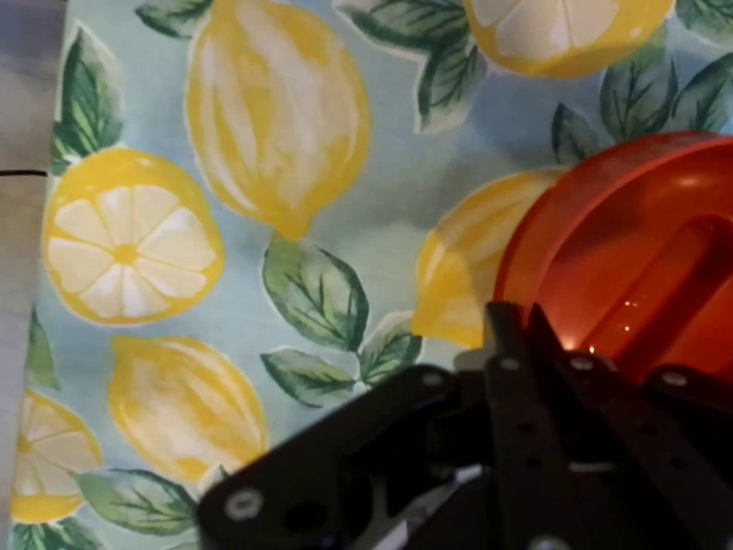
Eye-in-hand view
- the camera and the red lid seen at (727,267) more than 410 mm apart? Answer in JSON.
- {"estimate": false}
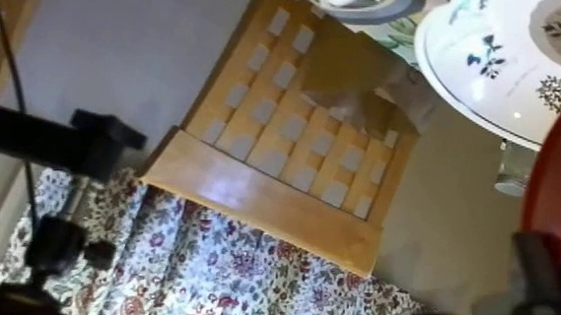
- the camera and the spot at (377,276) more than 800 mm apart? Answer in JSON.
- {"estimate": true}
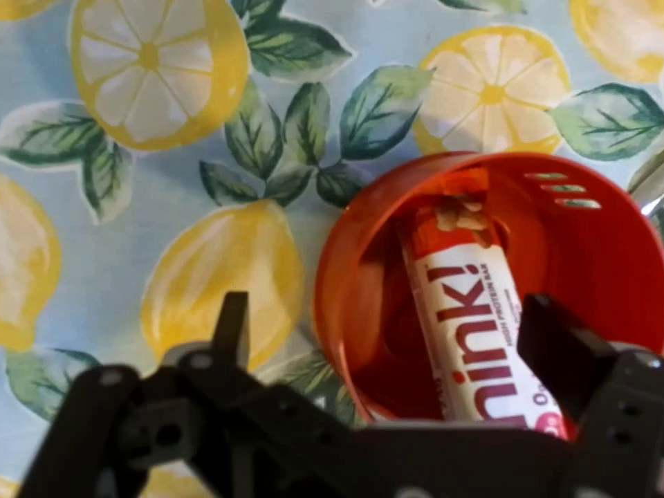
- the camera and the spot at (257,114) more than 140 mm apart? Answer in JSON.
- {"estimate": true}
